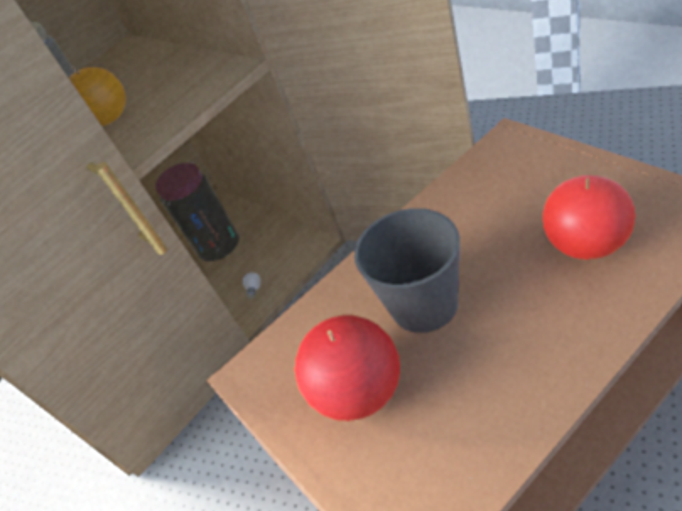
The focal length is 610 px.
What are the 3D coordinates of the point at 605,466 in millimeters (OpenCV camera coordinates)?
(243, 194, 567)

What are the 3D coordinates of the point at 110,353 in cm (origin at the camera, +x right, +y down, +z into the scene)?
(-23.7, 10.0, 62.6)

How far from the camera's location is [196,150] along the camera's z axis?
98.9 centimetres

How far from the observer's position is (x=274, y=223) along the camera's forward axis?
938mm

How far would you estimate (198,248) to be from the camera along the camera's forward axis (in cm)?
89.4

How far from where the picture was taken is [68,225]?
1.793 feet

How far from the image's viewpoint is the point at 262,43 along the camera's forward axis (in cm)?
65.8

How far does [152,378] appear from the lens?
67.9 cm

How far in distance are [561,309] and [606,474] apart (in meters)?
0.18

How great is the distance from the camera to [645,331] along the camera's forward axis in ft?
1.56

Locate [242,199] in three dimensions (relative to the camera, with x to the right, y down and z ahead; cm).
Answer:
(-16.3, -9.2, 100.2)

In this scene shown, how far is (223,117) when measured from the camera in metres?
0.84

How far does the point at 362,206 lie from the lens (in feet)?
2.67
